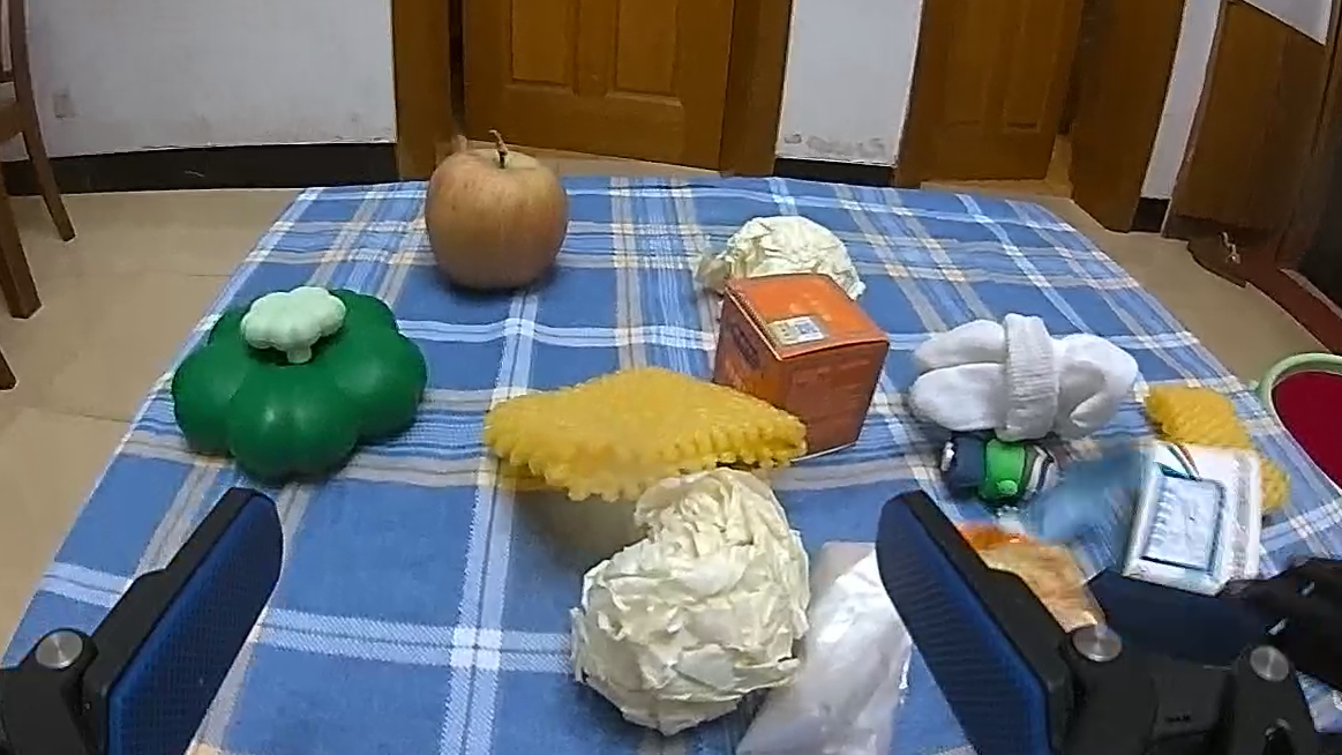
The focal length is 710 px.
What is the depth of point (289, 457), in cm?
21.0
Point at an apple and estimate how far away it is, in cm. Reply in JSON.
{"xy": [497, 219], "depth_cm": 31.1}
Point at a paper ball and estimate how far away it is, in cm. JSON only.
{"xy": [694, 600], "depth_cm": 13.5}
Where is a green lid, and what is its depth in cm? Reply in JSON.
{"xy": [301, 387], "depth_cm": 22.3}
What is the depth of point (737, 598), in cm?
13.7
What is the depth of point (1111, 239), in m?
1.824
